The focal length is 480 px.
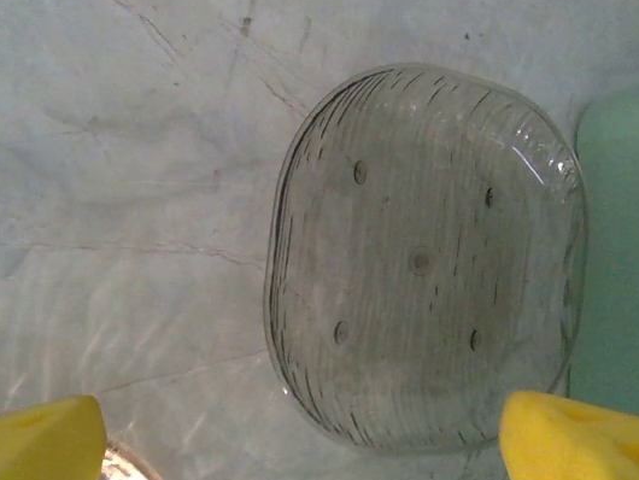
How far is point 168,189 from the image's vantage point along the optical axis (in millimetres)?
158

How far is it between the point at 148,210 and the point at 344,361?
3.67 inches

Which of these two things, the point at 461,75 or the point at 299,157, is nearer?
the point at 299,157

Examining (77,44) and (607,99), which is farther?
(607,99)

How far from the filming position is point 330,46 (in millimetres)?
181

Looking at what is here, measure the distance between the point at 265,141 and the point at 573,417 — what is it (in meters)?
0.128

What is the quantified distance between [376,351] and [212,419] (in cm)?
6.9

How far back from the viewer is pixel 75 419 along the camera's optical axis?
81mm

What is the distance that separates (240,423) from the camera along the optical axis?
6.71 inches

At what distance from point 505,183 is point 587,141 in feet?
0.157

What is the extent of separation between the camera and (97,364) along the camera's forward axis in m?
0.150

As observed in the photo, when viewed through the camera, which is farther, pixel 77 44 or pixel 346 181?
pixel 346 181

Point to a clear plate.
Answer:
[424, 262]

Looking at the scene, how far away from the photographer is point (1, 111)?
13.8 cm

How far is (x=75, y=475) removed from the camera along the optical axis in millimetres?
81

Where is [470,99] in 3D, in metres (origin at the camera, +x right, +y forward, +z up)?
(0.066, 0.208, 0.061)

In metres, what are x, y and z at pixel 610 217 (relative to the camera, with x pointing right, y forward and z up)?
(0.130, 0.216, 0.010)

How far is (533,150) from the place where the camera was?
0.223 meters
